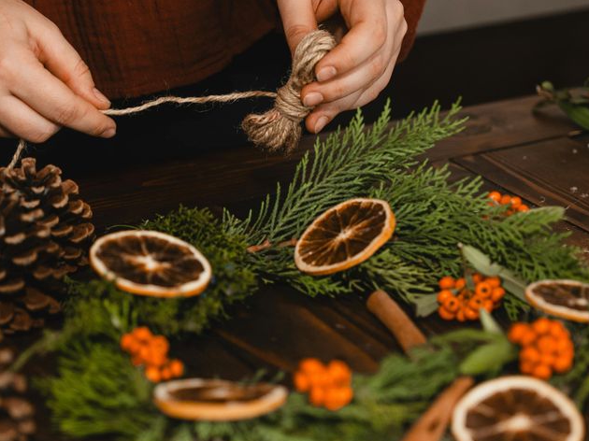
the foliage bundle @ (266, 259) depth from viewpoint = 77 cm
